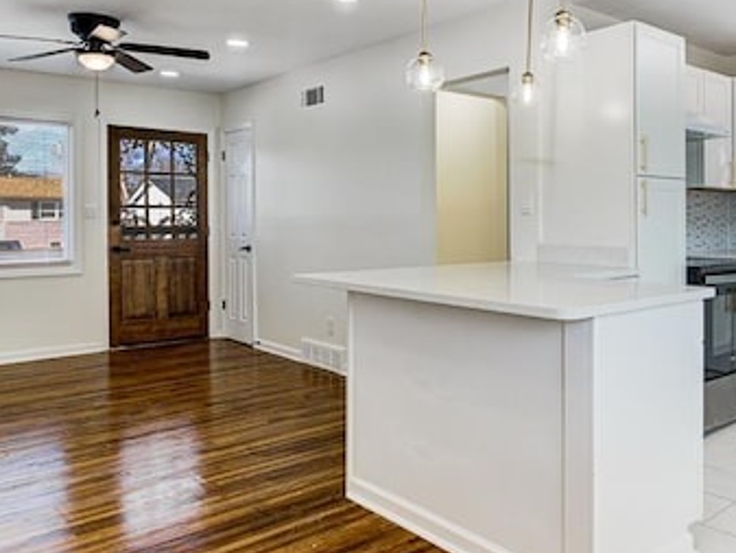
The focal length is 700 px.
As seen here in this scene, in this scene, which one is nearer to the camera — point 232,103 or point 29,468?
point 29,468

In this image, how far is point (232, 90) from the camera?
22.9ft

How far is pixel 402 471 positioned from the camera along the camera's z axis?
2.80 m

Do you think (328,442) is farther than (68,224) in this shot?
No

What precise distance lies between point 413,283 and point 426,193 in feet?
6.56

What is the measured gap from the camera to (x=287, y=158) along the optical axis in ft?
20.1

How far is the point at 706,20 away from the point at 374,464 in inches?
130

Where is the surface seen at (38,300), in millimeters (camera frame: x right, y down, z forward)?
(-2717, 177, 6518)

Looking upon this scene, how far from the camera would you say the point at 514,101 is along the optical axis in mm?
3860

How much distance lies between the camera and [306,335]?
600 centimetres

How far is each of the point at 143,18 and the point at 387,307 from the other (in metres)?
2.87

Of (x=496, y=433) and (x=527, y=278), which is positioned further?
(x=527, y=278)

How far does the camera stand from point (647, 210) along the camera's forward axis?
3.39m

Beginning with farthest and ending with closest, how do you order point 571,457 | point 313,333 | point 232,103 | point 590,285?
point 232,103, point 313,333, point 590,285, point 571,457

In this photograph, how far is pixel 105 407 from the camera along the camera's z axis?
15.9 feet

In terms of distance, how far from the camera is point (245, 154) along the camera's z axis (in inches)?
269

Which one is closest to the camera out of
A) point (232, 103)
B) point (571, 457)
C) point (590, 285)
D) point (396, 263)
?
point (571, 457)

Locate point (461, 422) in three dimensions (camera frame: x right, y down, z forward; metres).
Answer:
(0.34, 0.51, 2.49)

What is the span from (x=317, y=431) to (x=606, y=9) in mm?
2943

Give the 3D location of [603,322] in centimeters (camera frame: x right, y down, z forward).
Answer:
(70, 14, 201)

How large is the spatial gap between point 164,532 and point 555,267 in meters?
2.06

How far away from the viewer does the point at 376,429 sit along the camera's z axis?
116 inches

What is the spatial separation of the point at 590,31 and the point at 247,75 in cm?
345
